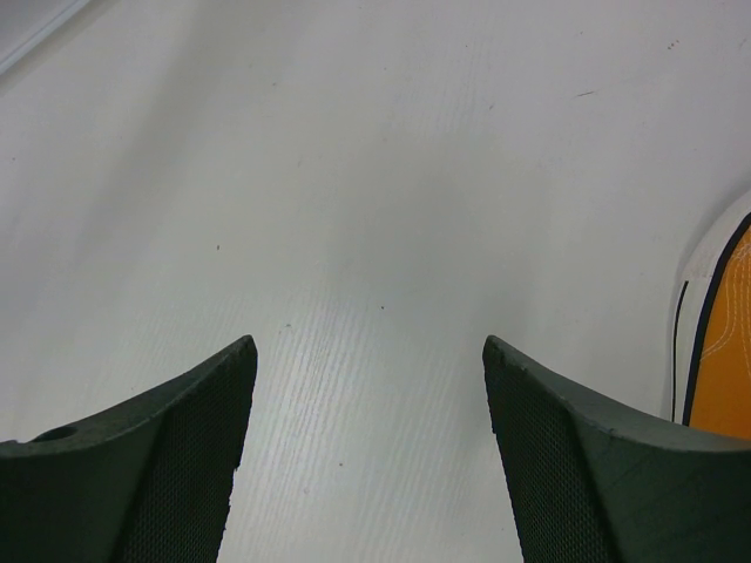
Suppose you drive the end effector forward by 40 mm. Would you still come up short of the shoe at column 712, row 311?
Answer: yes
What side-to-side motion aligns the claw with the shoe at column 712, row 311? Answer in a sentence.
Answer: In the left-right direction, the shoe at column 712, row 311 is displaced from the claw by 182 mm to the right.
